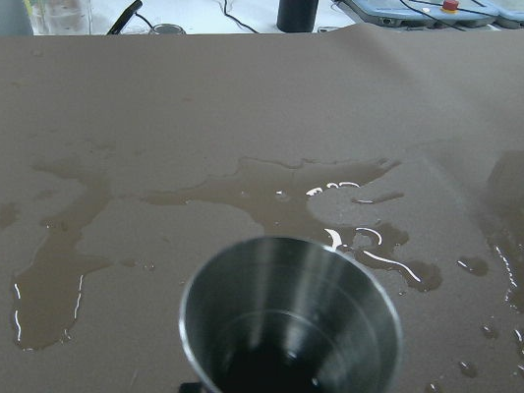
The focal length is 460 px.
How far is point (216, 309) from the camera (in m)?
0.13
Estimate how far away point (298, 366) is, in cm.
14.4
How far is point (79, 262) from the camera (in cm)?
25.2
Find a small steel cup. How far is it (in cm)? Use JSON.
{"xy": [290, 324], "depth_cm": 13.7}
